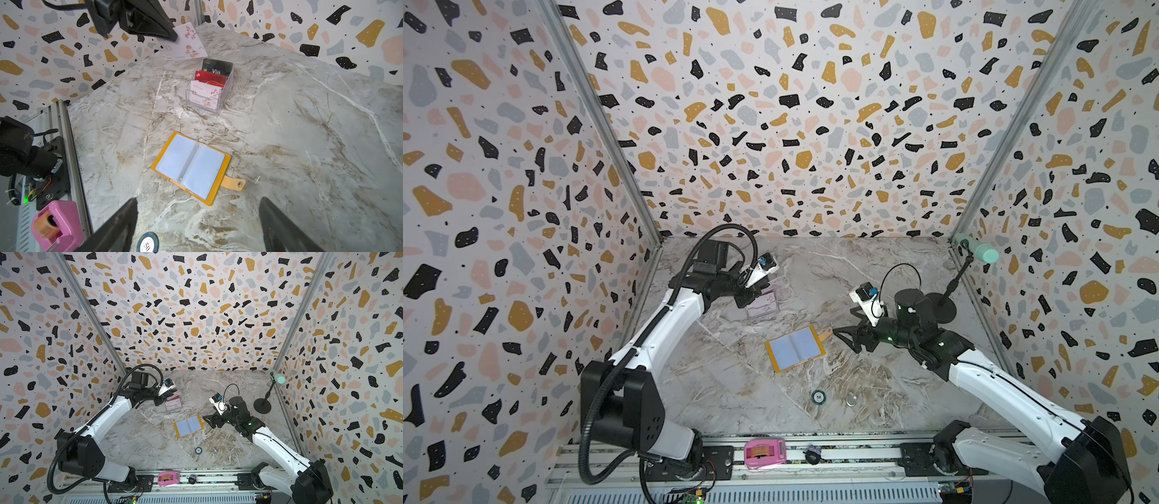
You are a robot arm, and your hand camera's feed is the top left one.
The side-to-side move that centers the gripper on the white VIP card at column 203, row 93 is 1.9 cm to the right.
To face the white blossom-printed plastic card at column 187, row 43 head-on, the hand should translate 1.4 cm to the left and 9.3 cm up.
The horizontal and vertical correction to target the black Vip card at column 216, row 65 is 5.5 cm to the right and 4.8 cm up.
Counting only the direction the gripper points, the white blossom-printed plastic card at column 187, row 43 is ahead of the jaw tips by 19.3 cm.
